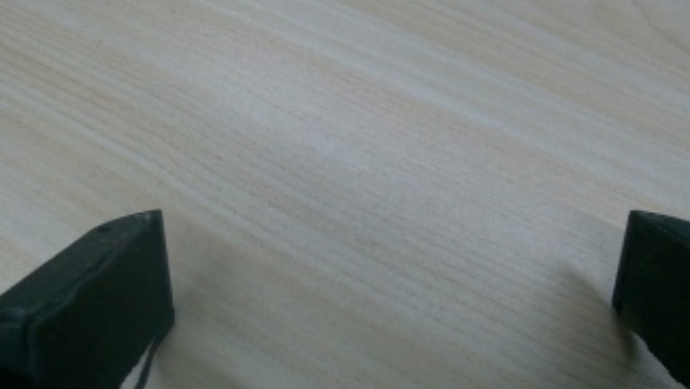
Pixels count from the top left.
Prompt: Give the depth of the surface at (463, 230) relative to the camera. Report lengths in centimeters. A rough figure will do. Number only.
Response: 10

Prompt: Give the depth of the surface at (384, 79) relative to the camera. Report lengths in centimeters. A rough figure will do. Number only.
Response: 12

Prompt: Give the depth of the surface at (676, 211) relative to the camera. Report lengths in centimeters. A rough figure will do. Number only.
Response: 11

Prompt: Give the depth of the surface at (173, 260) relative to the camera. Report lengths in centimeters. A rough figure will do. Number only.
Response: 10

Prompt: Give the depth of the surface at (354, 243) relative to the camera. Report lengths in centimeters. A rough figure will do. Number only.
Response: 10

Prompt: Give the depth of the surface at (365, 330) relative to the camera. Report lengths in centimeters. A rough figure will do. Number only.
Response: 9

